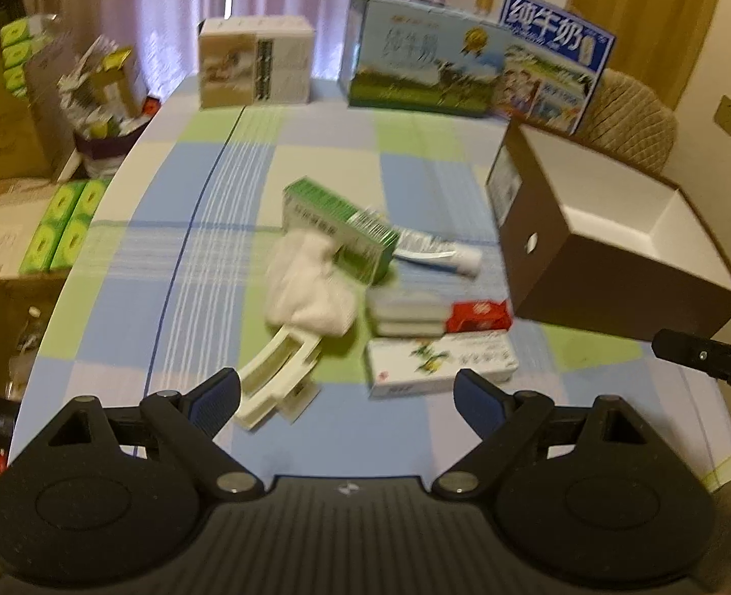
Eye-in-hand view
- farther target (the spot at (x=230, y=12), the spot at (x=497, y=287)): The spot at (x=230, y=12).
- which farther the spot at (x=343, y=91) or the spot at (x=65, y=299): The spot at (x=343, y=91).
- the spot at (x=145, y=272) camera depth: 32.3 centimeters.
- line length the spot at (x=65, y=299) to the spot at (x=145, y=272): 8.9 centimeters.
- camera depth of the spot at (x=500, y=481): 6.4 centimeters.
